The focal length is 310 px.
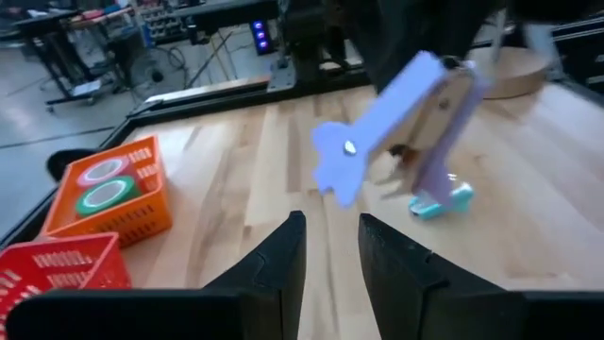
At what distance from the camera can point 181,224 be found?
375mm

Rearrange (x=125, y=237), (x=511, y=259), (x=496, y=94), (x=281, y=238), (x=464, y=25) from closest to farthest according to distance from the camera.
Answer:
(x=281, y=238), (x=464, y=25), (x=511, y=259), (x=125, y=237), (x=496, y=94)

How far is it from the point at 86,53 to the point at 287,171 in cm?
397.4

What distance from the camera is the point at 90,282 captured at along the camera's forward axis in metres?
0.238

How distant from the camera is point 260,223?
35.4 centimetres

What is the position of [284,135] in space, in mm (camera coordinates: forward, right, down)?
(515, -34, -63)

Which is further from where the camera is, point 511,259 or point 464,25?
point 511,259

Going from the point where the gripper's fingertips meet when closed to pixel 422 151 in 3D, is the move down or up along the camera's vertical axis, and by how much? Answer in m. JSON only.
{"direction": "up", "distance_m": 0.028}

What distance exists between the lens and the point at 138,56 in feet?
10.682

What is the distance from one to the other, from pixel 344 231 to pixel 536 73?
419 mm

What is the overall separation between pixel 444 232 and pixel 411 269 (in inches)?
10.23

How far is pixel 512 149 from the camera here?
1.268ft

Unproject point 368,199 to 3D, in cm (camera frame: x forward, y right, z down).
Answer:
(35.3, 7.3, 3.0)

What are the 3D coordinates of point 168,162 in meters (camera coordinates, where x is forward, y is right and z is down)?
(0.504, -0.226, -0.017)

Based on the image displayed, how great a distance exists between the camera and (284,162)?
0.448 metres

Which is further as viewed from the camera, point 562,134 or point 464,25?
point 562,134

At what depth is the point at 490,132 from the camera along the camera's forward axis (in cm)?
42.8

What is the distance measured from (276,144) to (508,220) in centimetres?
33.0

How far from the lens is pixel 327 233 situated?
32.4 centimetres

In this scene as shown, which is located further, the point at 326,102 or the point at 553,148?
the point at 326,102

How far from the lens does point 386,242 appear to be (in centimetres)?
8.1

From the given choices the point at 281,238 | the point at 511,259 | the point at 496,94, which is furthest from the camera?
the point at 496,94

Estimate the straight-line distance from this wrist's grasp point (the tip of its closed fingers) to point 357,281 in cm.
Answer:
18.1

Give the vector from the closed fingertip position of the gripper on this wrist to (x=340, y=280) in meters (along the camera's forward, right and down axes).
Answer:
(0.163, 0.022, 0.077)

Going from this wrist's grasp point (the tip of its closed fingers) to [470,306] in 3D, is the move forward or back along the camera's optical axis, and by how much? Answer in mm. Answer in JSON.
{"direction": "back", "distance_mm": 64}

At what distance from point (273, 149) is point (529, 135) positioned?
1.180 ft

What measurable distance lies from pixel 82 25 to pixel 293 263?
4038 millimetres
